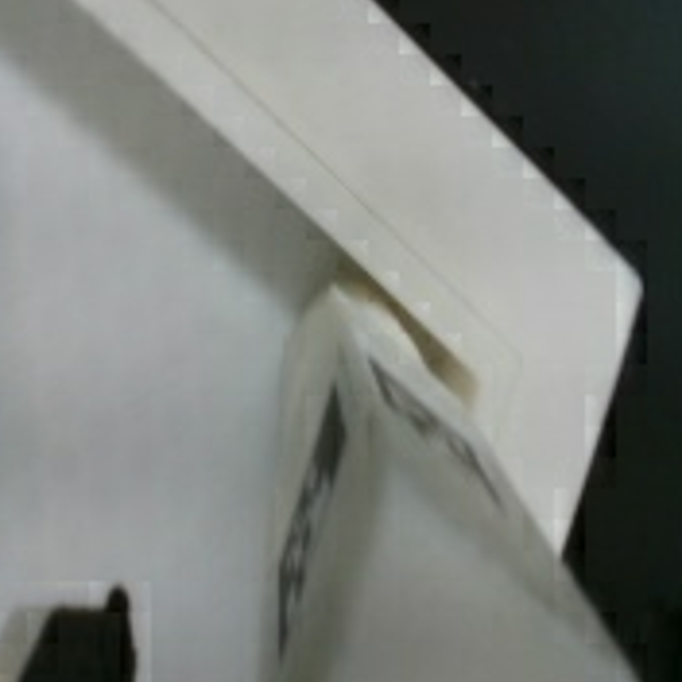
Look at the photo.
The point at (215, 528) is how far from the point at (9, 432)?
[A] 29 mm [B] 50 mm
B

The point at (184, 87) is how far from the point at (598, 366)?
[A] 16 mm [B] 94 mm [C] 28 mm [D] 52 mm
B

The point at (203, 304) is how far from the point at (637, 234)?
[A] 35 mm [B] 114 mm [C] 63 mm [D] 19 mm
B

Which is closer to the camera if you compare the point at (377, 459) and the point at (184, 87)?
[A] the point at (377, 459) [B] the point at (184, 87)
A

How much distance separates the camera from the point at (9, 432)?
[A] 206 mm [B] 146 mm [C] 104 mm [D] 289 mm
B

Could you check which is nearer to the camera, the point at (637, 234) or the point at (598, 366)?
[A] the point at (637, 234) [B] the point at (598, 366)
B

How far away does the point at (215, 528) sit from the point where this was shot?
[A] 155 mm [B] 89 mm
A

